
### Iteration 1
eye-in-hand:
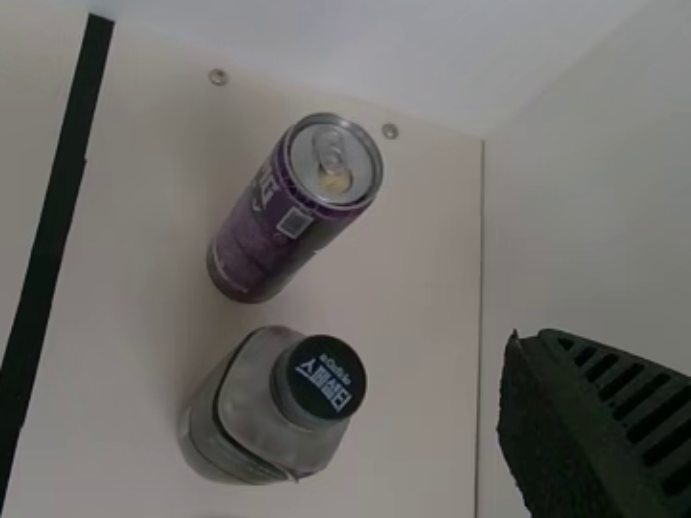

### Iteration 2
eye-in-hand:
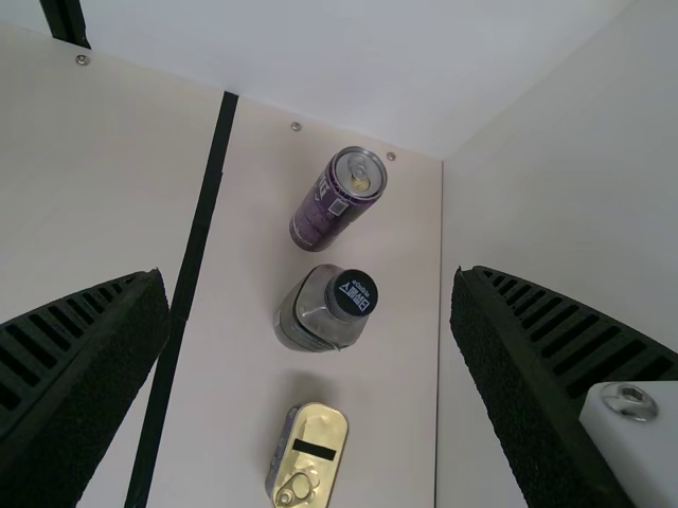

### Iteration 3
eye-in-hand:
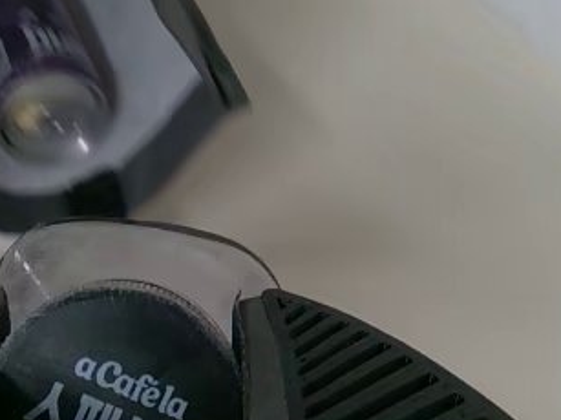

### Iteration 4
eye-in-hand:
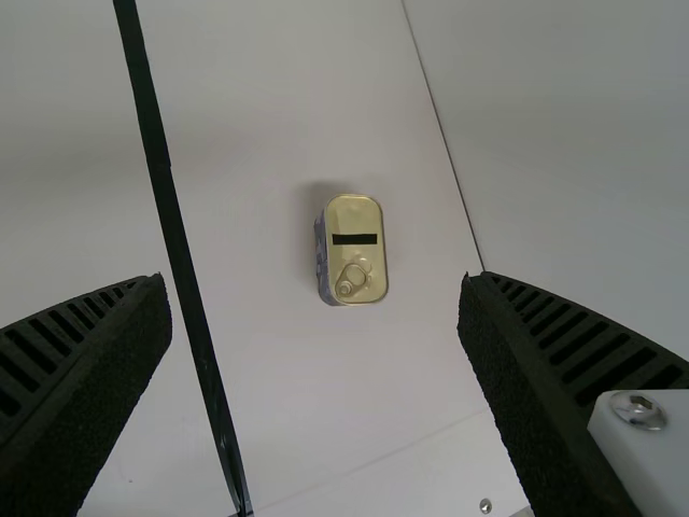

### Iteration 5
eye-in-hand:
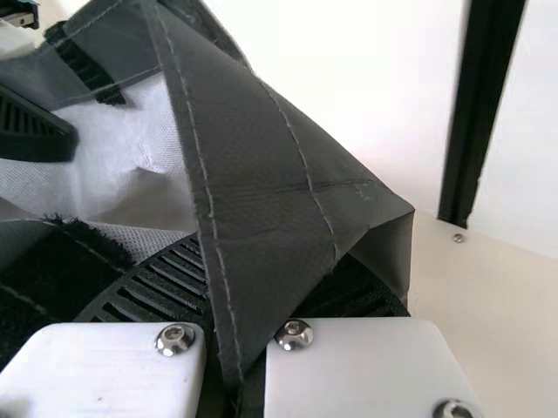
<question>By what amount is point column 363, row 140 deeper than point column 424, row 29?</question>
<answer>5.9 inches more distance.</answer>
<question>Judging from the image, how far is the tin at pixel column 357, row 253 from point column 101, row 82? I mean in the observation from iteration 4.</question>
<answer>That's roughly 10.9 inches.</answer>
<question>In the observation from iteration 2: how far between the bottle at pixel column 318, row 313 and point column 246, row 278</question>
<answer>Approximately 5.9 inches.</answer>
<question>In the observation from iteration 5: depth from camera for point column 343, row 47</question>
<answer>About 14.9 inches from the camera.</answer>
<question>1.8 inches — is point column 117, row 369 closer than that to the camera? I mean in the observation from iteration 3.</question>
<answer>No.</answer>
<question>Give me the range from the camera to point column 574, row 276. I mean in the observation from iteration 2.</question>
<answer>14.1 inches or so.</answer>
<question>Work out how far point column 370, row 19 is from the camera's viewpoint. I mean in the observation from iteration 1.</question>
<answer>Roughly 20.7 inches.</answer>
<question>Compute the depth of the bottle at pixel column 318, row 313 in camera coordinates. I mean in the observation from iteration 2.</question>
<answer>The depth is 13.4 inches.</answer>
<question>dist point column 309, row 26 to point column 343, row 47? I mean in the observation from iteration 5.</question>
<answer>Close to 1.8 inches.</answer>
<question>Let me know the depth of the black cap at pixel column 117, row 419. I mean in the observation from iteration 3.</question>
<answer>About 3.7 inches from the camera.</answer>
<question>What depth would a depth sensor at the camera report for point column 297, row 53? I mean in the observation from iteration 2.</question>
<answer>Looks like 18.3 inches.</answer>
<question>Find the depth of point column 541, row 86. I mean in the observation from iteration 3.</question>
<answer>17.7 inches.</answer>
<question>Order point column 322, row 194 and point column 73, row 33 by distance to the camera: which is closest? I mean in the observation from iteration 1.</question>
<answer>Point column 322, row 194 sits closer.</answer>
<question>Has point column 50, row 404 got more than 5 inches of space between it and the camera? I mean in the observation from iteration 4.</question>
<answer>No.</answer>
